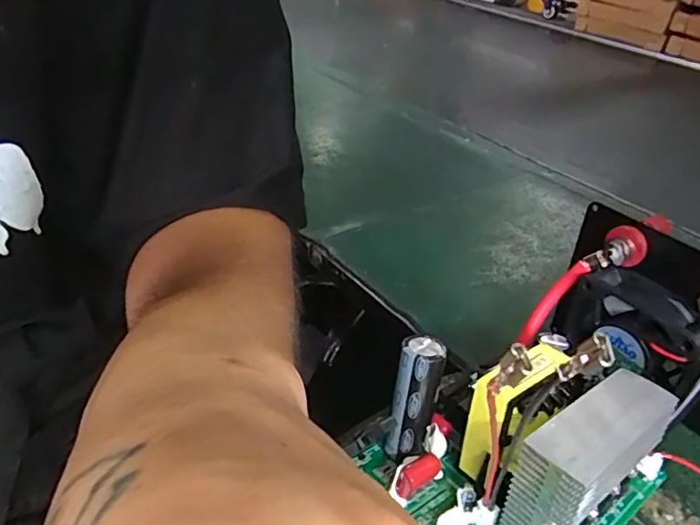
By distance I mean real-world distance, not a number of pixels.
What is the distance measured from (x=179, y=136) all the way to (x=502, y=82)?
156.2 cm

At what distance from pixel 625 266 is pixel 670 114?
1.174 meters

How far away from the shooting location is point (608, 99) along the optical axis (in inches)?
53.42

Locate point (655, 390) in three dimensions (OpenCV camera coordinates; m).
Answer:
(0.117, 0.049, 0.202)

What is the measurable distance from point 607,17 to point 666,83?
216 mm

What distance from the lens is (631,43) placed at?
1253 mm

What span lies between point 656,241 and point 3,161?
26.9 cm

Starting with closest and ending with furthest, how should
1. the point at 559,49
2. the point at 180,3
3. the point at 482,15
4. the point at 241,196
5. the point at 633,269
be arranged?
the point at 180,3 → the point at 633,269 → the point at 241,196 → the point at 559,49 → the point at 482,15

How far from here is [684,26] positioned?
3.784 feet

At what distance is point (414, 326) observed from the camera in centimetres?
32.5

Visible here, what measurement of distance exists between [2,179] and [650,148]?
1.380 metres

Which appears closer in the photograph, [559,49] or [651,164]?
[651,164]

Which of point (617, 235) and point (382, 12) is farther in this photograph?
point (382, 12)

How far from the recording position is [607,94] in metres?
1.356

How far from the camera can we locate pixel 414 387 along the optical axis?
0.208 meters

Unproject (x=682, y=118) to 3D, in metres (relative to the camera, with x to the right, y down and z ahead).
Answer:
(0.743, -0.321, 1.175)

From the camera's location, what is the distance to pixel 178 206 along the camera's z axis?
0.916 ft

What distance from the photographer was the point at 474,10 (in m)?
1.707

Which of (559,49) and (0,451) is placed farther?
(559,49)

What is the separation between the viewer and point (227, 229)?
0.263 metres

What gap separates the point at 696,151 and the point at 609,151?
24.7cm

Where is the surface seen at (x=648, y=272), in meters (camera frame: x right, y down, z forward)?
(0.141, 0.005, 0.249)

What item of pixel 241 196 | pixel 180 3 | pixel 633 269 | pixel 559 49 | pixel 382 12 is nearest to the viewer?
pixel 180 3
